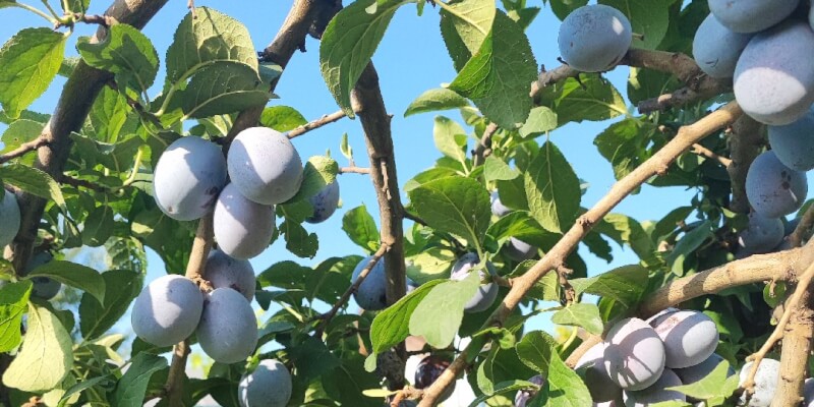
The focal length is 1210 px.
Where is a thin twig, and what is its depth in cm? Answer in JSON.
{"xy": [316, 124], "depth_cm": 72.9}
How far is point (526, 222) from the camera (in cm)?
75.4
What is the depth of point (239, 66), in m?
0.616
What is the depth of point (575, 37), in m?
0.624
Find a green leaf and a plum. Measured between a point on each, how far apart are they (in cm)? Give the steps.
Green leaf: at (223, 91), depth ≈ 62.7 cm
Plum: at (188, 178), depth ≈ 61.0 cm
Gap in the image plane ≈ 4.8 cm
Depth gap = 62.7 − 61.0 = 1.7 cm
Distance = √(gap in the image plane² + depth gap²) = √(4.8² + 1.7²) = 5.1 cm
